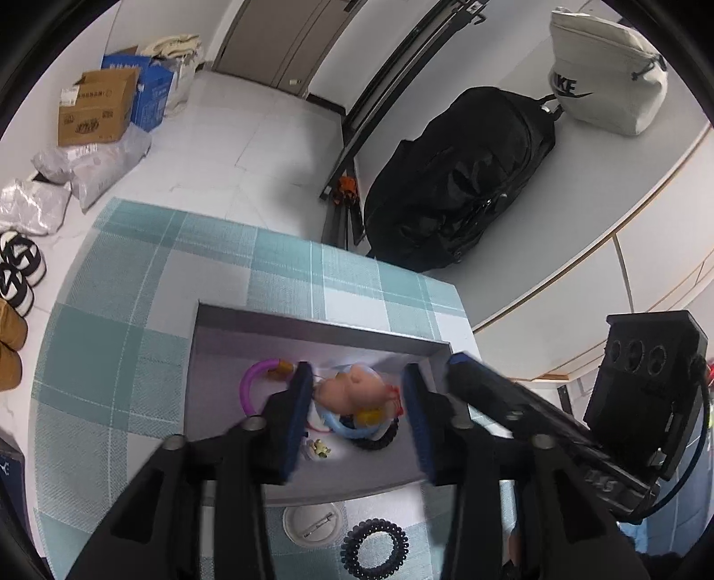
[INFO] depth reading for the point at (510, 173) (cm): 33.9
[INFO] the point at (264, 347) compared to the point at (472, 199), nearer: point at (264, 347)
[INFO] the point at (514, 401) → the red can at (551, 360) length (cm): Not in view
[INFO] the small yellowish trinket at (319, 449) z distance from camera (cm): 16.2
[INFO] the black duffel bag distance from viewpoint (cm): 38.8
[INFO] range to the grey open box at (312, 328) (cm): 15.1
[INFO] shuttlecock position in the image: Not in this picture
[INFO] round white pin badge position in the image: (312, 519)
